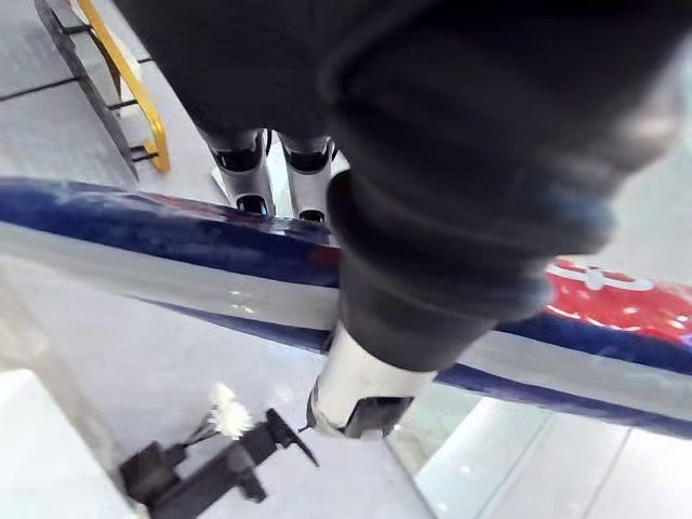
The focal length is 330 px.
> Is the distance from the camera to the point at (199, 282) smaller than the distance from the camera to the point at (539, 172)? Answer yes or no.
No.
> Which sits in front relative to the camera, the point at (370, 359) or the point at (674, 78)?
The point at (674, 78).
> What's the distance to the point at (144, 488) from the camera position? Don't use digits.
Thirty-four centimetres.
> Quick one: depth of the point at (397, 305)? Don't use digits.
Seven centimetres.
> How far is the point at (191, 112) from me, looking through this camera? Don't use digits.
Eight centimetres.
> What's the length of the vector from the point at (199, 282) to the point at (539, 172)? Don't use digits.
Nine centimetres.
